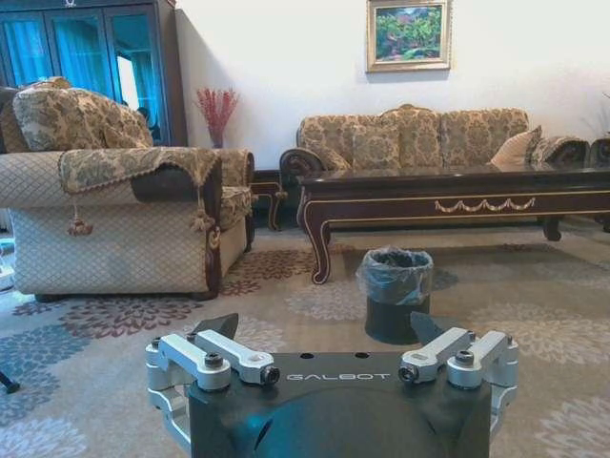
Query: Tell me the width of the trash bin @ column 395, row 276 in the real world. [cm]
Result: 21.0
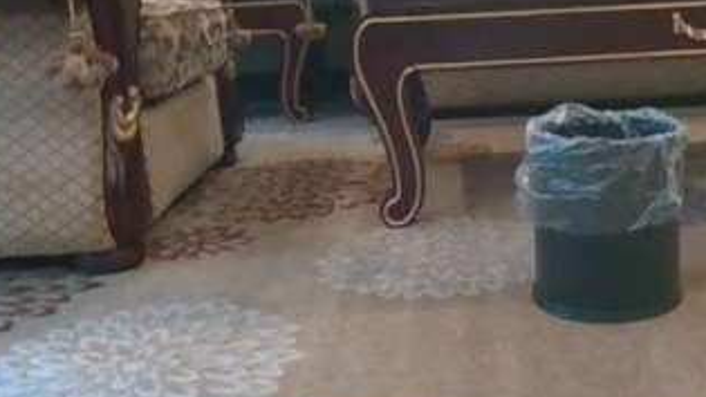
Query: Tell me the width of the folded-over plastic liner @ column 601, row 171 in the real world. [cm]
Result: 21.8
